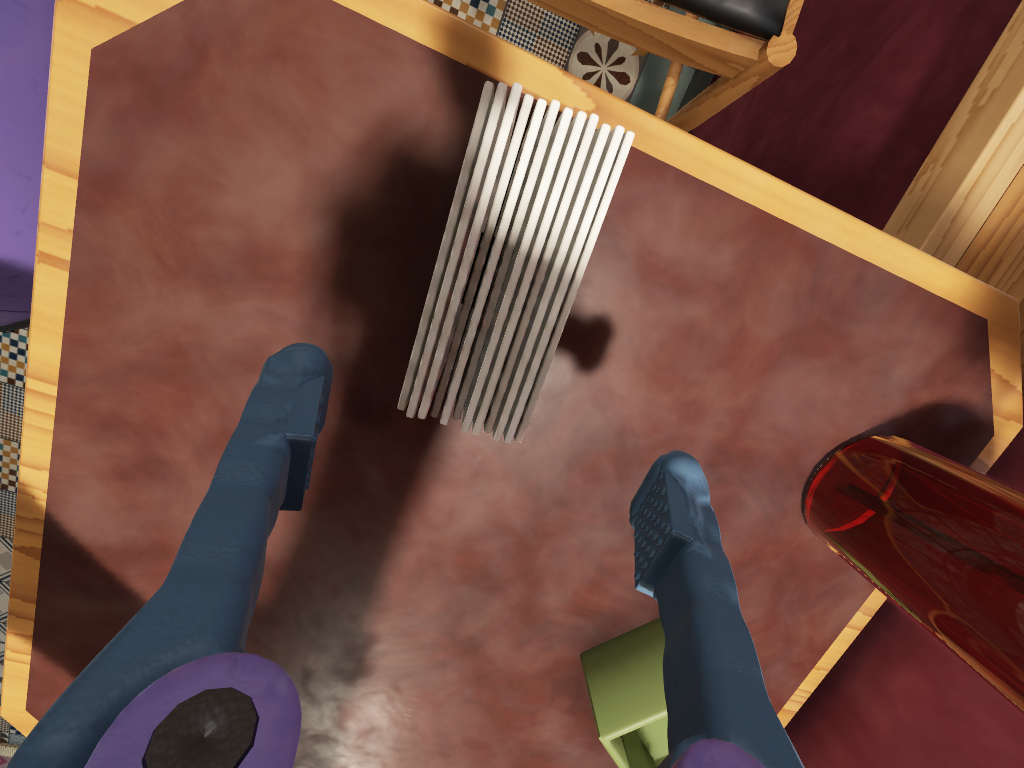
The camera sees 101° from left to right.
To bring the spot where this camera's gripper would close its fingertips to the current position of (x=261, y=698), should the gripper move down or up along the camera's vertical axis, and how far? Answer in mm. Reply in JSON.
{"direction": "down", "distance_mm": 18}

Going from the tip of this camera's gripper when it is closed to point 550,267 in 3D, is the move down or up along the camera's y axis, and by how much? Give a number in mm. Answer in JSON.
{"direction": "up", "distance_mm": 59}

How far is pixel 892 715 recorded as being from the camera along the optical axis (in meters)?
0.312

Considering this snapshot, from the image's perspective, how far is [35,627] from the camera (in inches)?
11.18

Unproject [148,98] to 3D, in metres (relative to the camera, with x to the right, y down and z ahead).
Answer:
(-0.171, -0.134, 0.198)

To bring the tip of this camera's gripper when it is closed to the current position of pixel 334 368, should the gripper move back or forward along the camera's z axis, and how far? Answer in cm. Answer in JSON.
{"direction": "forward", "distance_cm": 10.8}

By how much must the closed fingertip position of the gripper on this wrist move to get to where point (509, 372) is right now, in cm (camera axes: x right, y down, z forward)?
(0.5, -2.1, 2.7)

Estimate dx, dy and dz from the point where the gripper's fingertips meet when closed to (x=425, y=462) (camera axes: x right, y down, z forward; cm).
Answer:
(-4.8, 3.2, 12.9)

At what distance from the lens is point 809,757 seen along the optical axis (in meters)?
0.353

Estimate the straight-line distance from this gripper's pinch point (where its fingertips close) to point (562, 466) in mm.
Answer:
146

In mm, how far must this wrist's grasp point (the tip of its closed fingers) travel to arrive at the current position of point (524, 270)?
61

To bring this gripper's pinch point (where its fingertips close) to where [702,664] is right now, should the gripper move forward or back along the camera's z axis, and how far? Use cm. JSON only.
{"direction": "back", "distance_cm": 5.9}

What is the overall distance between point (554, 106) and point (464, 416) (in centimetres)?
11.3

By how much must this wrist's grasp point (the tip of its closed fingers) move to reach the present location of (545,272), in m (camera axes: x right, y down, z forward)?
(0.018, -0.057, 0.016)

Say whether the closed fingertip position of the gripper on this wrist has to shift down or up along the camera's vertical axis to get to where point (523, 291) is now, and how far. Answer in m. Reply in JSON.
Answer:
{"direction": "up", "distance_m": 0.050}

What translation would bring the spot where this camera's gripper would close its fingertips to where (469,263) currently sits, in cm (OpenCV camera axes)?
(-0.9, -5.9, 1.2)

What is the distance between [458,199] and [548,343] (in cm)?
6.0

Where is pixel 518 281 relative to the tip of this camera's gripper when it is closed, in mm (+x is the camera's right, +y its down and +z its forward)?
(8, -56, 27)

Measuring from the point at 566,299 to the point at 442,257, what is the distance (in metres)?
0.047

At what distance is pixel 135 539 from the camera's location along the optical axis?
268 millimetres
